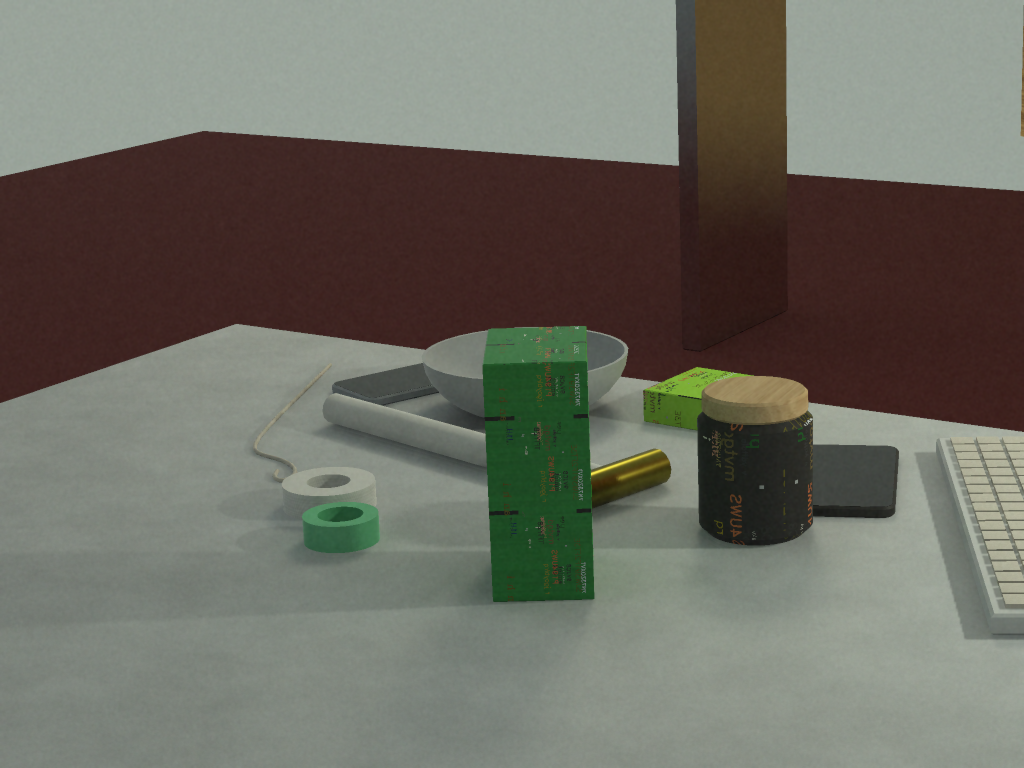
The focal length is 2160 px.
Camera distance of the box @ (538, 463) in m?
Answer:
1.35 metres
Camera distance of pixel (765, 46) in m?
Answer:
4.68 metres
Camera distance of pixel (595, 457) in m?
Answer:
1.66 metres
Camera distance of pixel (709, 751) in m?
Answer:
1.15 metres
Camera distance of pixel (558, 342) in m?
Answer:
1.38 metres
